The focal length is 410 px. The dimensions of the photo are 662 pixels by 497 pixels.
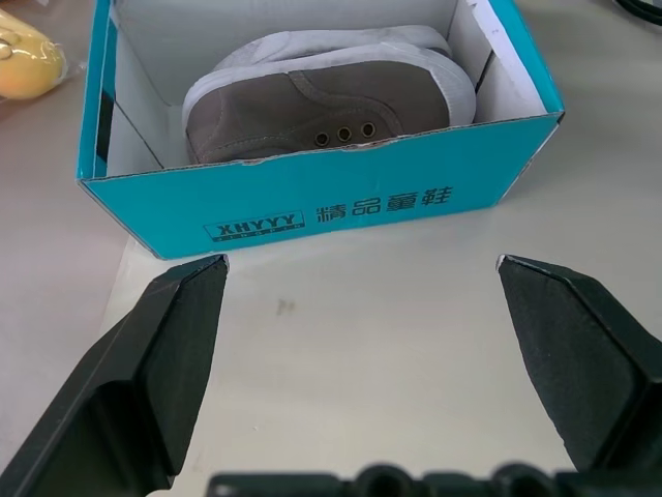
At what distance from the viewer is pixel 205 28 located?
22.4 cm

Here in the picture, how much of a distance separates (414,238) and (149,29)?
0.605ft

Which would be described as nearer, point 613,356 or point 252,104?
point 613,356

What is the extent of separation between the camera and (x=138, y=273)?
8.55 inches

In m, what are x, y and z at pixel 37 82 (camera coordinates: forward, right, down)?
(0.225, -0.164, -0.094)

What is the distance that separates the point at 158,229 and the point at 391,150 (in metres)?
0.11

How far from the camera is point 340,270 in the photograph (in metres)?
0.22

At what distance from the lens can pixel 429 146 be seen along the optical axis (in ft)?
0.55

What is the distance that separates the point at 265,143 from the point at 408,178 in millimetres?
72

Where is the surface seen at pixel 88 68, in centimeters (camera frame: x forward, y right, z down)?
(18.1, -10.9, -8.2)

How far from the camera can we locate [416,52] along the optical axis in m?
0.20

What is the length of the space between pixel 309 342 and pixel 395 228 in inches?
3.01

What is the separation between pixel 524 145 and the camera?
0.18m

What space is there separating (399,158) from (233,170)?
0.07m

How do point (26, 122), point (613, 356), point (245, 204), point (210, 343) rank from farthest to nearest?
1. point (26, 122)
2. point (245, 204)
3. point (210, 343)
4. point (613, 356)

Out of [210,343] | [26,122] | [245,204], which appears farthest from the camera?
[26,122]

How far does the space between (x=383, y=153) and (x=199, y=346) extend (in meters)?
0.11

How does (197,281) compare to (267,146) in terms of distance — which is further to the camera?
(267,146)

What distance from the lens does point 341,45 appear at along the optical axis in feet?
0.68

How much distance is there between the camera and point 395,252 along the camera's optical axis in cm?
21.9

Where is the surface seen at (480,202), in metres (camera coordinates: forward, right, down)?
(0.219, 0.080, -0.026)

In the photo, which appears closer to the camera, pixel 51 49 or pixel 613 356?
pixel 613 356

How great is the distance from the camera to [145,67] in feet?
0.78
